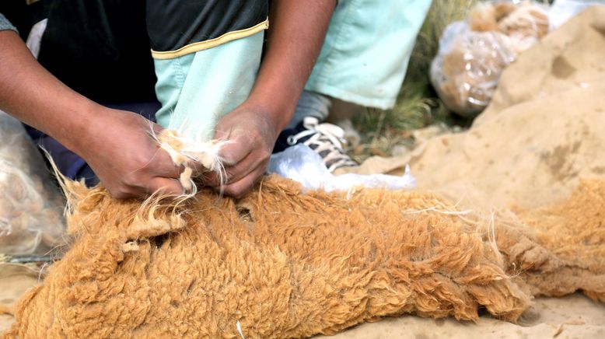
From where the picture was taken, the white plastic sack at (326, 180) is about 1.19 m away.
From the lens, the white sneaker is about 1.39 m away.
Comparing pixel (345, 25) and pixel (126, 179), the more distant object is pixel (345, 25).
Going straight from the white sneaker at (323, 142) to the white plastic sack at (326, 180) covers 0.20 m.
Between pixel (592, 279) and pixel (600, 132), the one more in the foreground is pixel (592, 279).
